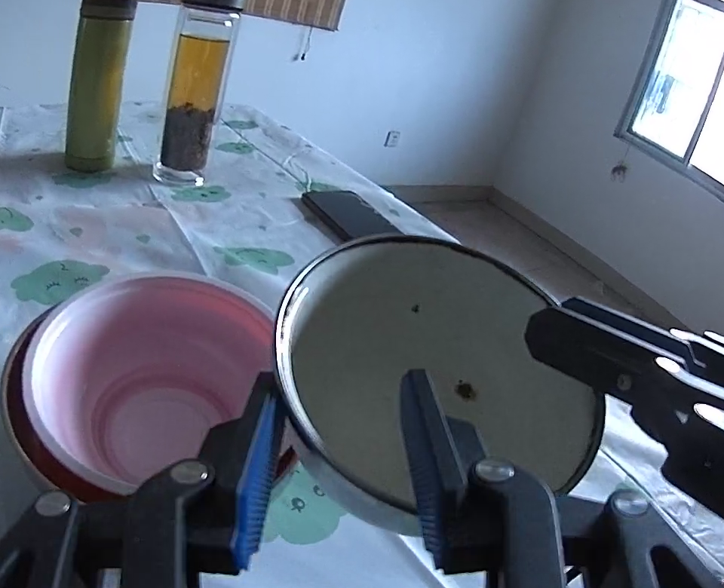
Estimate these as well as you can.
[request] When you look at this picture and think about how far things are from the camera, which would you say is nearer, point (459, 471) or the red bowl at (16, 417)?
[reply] point (459, 471)
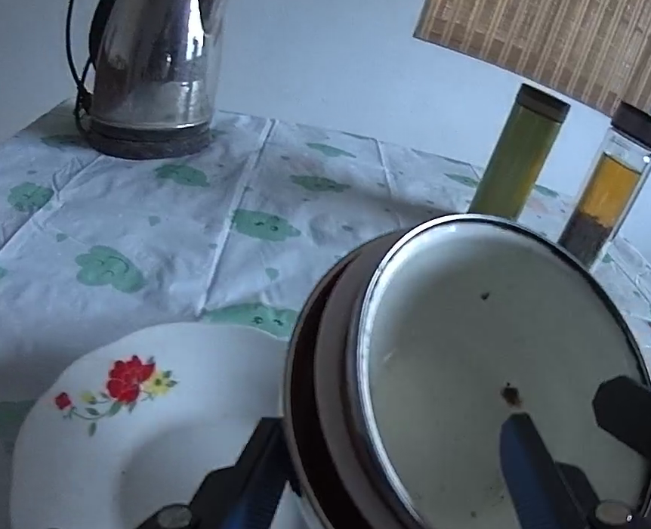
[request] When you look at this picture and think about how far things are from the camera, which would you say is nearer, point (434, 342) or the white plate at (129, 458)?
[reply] point (434, 342)
